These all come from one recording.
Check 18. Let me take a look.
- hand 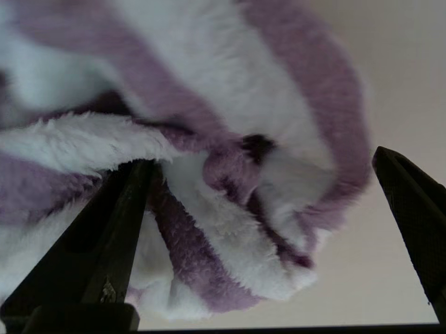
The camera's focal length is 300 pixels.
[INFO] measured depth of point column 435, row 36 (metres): 0.148
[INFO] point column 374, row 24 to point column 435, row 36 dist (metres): 0.034
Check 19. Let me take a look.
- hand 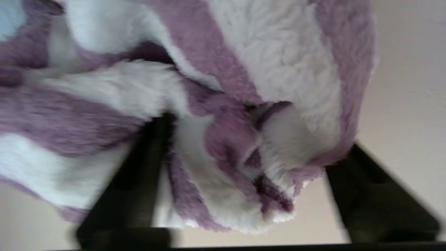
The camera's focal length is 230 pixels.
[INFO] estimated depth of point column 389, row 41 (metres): 0.129
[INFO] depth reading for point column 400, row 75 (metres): 0.135
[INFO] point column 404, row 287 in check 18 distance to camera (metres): 0.206
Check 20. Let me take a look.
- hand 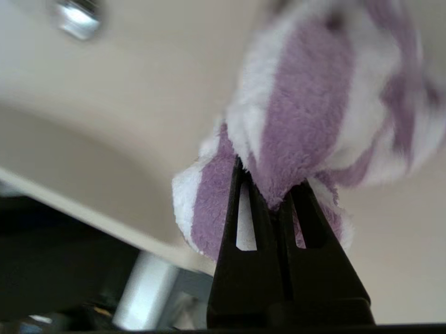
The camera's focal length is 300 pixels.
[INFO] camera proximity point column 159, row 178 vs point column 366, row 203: point column 366, row 203
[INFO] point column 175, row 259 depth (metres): 0.274
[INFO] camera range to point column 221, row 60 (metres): 0.344
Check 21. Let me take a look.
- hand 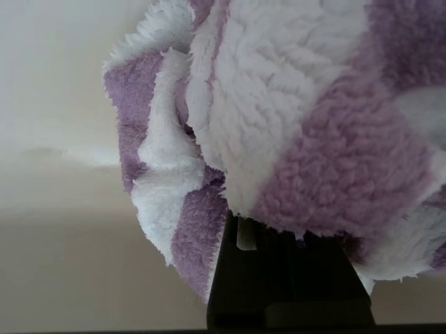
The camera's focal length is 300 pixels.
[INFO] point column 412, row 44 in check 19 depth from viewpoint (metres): 0.128
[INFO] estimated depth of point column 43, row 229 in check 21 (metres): 0.201
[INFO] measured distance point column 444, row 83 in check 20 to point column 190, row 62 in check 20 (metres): 0.267
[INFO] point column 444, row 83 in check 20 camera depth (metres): 0.236
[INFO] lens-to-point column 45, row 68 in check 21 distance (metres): 0.140
